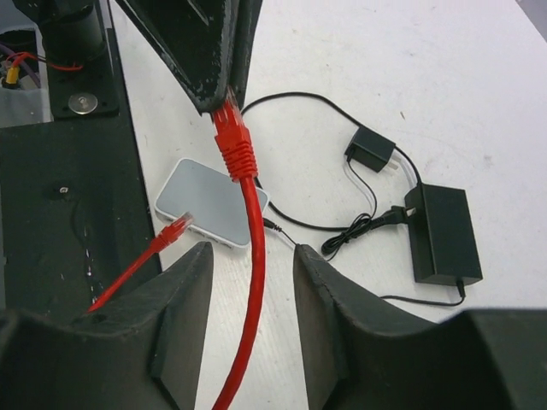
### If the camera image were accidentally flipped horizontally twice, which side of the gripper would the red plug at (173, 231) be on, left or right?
left

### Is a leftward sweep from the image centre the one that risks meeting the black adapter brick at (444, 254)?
no

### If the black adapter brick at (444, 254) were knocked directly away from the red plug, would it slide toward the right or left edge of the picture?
right

